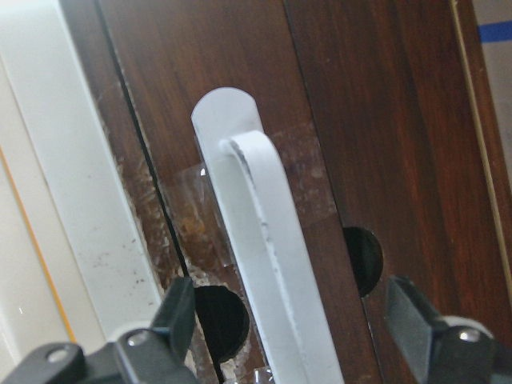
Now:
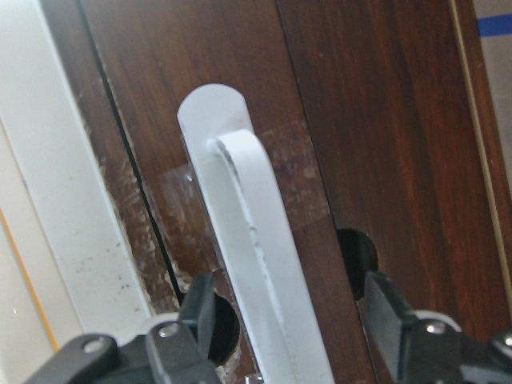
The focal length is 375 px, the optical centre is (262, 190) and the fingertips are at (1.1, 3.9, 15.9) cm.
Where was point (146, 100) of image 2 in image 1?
[161, 102]
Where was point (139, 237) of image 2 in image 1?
[154, 233]
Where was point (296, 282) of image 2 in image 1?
[306, 276]
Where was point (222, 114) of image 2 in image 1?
[234, 115]
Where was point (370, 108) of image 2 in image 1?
[374, 111]
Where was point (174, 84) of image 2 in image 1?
[188, 87]
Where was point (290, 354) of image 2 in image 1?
[298, 346]
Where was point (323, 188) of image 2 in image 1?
[330, 187]
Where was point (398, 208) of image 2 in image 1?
[401, 207]
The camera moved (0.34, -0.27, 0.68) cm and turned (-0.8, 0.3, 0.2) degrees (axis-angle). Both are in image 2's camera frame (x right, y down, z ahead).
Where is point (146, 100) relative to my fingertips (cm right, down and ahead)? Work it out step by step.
In image 1: (161, 102)
Lens distortion: small, but the parallax is too slight for a reliable depth
Depth ≈ 15.2 cm
Right of the camera = (x - centre x) × depth / focal length = (146 - 262) × 15.2 / 375 = -4.7 cm
Down from the camera = (y - centre y) × depth / focal length = (100 - 190) × 15.2 / 375 = -3.6 cm
From the fingertips = (right, down, depth) - fingertips = (-4.7, -3.6, 15.2) - (1.1, 3.9, 15.9) = (-5.8, -7.5, -0.7) cm
Between the fingers? no
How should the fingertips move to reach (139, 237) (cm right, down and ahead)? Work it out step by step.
In image 1: (154, 233)
Lens distortion: small
Corrected for the turn = (154, 233) rotated by (0.8, -0.3, -0.2) degrees = (152, 228)
Parallax in x = 152 - 139 = 13 px
Pixels from centre = 152 - 262 = -110 px
Depth = (focal length × move right - pixels from centre × move ahead) / parallax = (375 × 0.34 - (-110) × 0.68) / 13 = (127.5 - (-74.8)) / 13 = 202.3 / 13 = 15.6 cm
Right of the camera = (x - centre x) × depth / focal length = (139 - 262) × 15.6 / 375 = -5.1 cm
Down from the camera = (y - centre y) × depth / focal length = (237 - 190) × 15.6 / 375 = 2.0 cm
From the fingertips = (right, down, depth) - fingertips = (-5.1, 2.0, 15.6) - (1.1, 3.9, 15.9) = (-6.2, -1.9, -0.3) cm
Between the fingers? no
